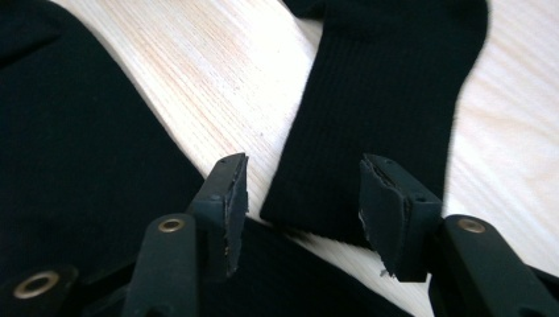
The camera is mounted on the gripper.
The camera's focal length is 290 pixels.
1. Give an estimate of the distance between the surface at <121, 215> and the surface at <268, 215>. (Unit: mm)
63 millimetres
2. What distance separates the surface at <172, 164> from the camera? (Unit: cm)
12.9 centimetres
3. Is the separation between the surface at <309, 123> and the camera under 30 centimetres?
yes
